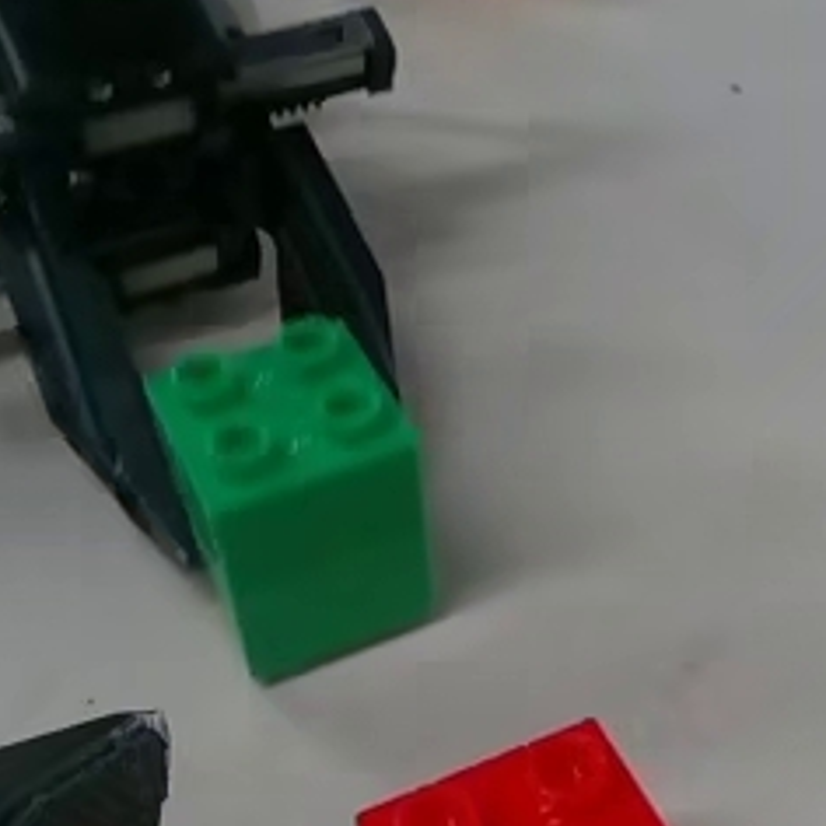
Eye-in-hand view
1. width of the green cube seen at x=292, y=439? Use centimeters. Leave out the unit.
3.3
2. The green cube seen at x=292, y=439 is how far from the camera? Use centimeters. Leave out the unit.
19.8
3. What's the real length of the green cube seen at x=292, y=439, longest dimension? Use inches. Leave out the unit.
1.9
